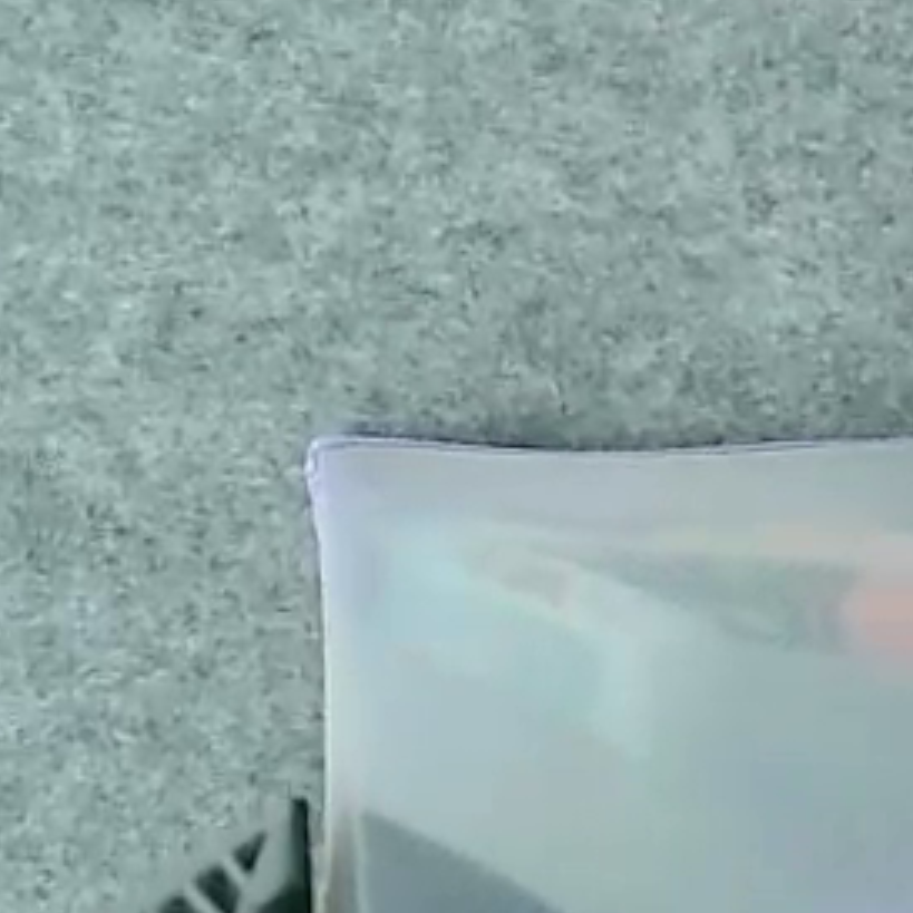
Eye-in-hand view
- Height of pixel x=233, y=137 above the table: 0.0 centimeters
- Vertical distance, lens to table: 27.4 centimeters
